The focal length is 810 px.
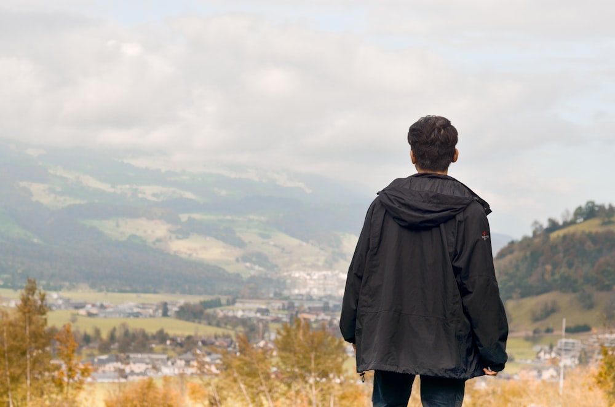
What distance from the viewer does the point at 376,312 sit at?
4.49m

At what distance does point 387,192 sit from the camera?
455 centimetres

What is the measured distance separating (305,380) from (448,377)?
22689 mm

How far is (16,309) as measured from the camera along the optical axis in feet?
103

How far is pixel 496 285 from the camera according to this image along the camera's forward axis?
14.2ft

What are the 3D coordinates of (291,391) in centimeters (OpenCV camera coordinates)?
(-48, 577, 2477)

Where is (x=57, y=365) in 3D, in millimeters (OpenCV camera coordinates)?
(-9742, 6315, 31422)

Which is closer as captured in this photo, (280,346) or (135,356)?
(280,346)

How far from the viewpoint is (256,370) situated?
28.3 m

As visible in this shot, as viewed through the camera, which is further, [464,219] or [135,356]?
[135,356]

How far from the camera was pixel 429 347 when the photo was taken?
4.39 m

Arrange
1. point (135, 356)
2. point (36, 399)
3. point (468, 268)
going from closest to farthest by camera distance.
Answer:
1. point (468, 268)
2. point (36, 399)
3. point (135, 356)

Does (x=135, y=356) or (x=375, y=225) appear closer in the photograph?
(x=375, y=225)

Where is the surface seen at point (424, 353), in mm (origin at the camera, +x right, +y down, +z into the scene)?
(635, 816, 4395)

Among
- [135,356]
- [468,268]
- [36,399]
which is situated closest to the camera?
[468,268]

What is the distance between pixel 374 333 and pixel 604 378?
1260cm

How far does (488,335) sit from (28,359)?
28.4 meters

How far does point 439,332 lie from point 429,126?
3.76 ft

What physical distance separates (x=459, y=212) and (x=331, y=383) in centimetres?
2229

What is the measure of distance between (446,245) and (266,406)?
26029 mm

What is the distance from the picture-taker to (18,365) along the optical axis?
29734 mm

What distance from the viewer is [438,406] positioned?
4.51 meters

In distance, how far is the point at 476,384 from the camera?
33969mm
